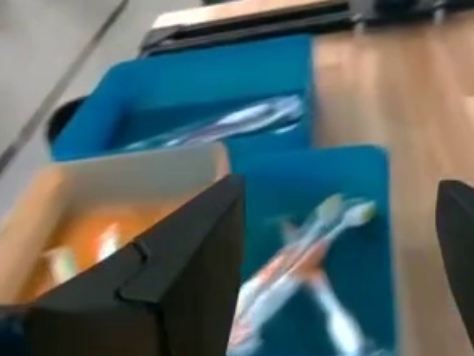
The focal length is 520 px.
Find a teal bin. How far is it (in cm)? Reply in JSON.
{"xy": [158, 92], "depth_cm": 65.4}
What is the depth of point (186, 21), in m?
0.85
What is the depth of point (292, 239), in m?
0.42
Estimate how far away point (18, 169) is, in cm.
226.2
